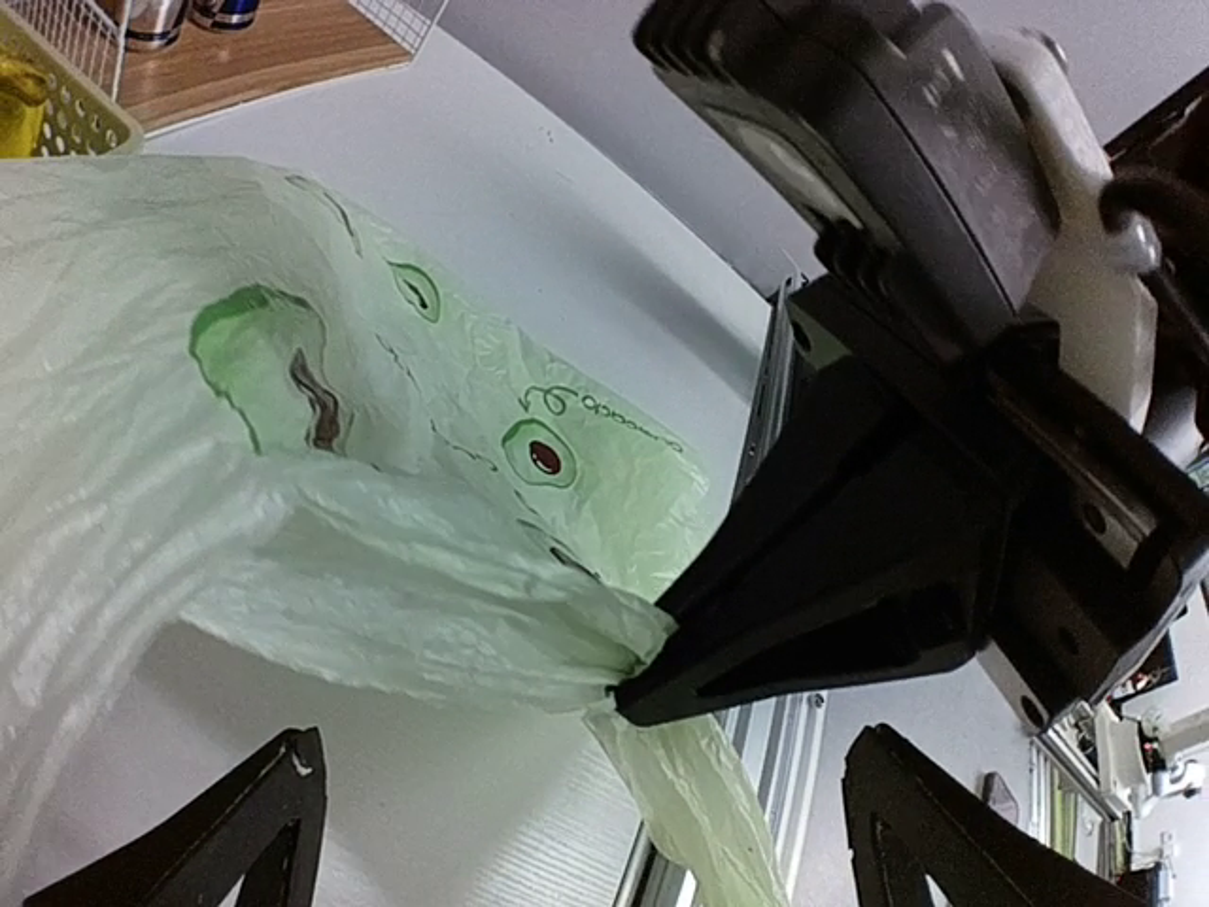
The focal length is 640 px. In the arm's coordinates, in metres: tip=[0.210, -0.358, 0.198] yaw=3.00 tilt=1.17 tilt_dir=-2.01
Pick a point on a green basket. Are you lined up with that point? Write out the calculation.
Green basket: at (85, 123)
Going straight down, the gripper lands at: (321, 802)
Gap right in the image ~ -0.211 m
Gap up in the image ~ 0.237 m
Image right, in the arm's axes = (cos(yaw), sin(yaw)) = (cos(3.00), sin(3.00)) = (-0.990, 0.141)
Image up, in the arm's axes = (-sin(yaw), cos(yaw)) = (-0.141, -0.990)
Move = gap right * image right + gap up * image up = -0.211 * (-0.990, 0.141) + 0.237 * (-0.141, -0.990) = (0.175, -0.264) m
Target = tip + move = (0.210, -0.358) + (0.175, -0.264) = (0.385, -0.622) m
Distance to move = sqrt(0.175**2 + (-0.264)**2) = 0.317 m
Lined up (within 0.02 m)? 0.317 >= 0.02, so no
